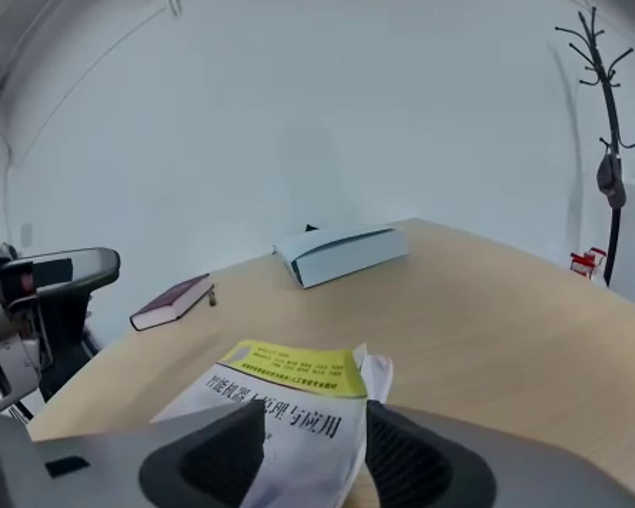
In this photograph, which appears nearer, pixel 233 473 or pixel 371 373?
pixel 233 473

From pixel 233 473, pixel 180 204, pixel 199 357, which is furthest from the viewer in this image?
pixel 180 204

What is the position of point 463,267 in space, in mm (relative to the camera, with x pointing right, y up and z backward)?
(238, -15, -316)

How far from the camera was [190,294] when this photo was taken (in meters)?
0.51

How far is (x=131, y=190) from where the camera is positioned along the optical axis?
83.1cm

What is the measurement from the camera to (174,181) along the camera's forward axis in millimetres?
826

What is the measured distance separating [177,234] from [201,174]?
28.9 cm

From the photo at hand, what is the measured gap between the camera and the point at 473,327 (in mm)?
177

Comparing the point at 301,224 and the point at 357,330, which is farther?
the point at 301,224

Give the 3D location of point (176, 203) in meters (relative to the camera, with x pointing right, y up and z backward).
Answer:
(-0.606, 0.239, -0.848)

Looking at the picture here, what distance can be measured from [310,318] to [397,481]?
0.786 ft

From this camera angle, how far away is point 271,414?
129 mm

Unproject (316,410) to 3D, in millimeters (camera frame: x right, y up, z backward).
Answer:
(-1, -108, -126)

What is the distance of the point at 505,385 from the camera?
0.346 ft

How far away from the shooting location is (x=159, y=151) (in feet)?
2.60

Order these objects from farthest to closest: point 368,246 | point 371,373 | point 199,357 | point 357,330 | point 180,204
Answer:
1. point 180,204
2. point 368,246
3. point 199,357
4. point 357,330
5. point 371,373

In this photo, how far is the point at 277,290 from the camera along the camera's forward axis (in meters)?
0.44

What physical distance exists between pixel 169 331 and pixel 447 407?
0.49 metres

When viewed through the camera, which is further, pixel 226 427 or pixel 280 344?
pixel 280 344

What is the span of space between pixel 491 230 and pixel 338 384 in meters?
1.05

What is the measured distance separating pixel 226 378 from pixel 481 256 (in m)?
0.44

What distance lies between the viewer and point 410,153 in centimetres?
77.7

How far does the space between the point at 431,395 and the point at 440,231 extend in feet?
1.77
